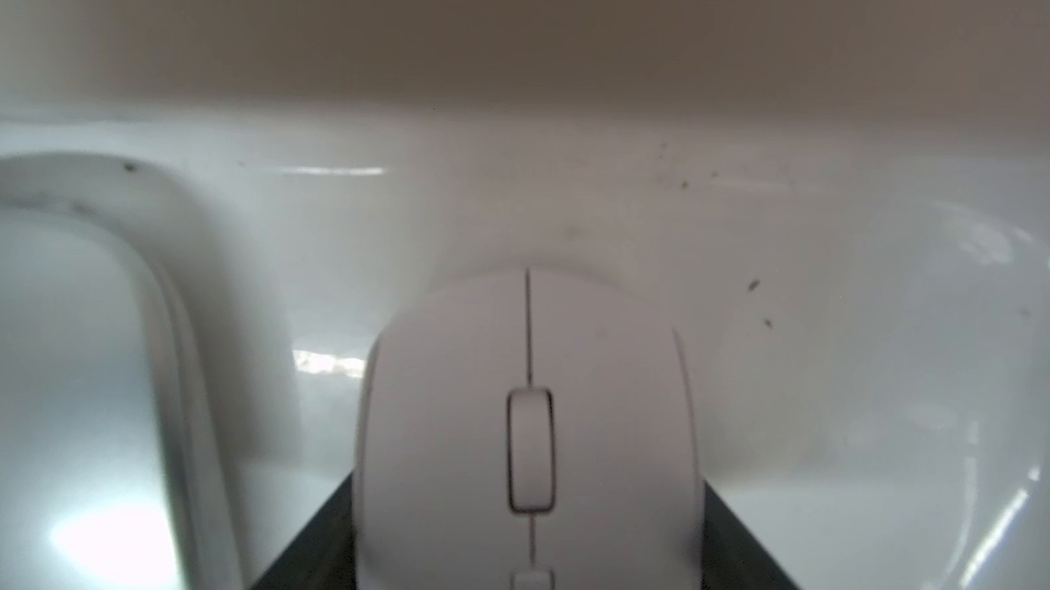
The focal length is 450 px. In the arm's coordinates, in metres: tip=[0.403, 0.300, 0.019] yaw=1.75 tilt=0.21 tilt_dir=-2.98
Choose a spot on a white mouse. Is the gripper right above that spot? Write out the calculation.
White mouse: at (530, 443)
Spot straight below the gripper: (530, 484)
Error right in the picture ≈ 0.000 m
Error up in the picture ≈ 0.025 m
Picture right, in the arm's axes = (cos(yaw), sin(yaw)) = (cos(1.75), sin(1.75)) = (-0.178, 0.984)
Picture up, in the arm's axes = (-sin(yaw), cos(yaw)) = (-0.984, -0.178)
Move = error right · picture right + error up · picture up = 0.000 · (-0.178, 0.984) + 0.025 · (-0.984, -0.178) = (-0.025, -0.004) m
New position = tip + move = (0.403, 0.300) + (-0.025, -0.004) = (0.378, 0.296) m
Length of the move = √((-0.025)² + (-0.004)²) = 0.025 m
Lined up (within 0.02 m)? 0.025 ≥ 0.02, so no
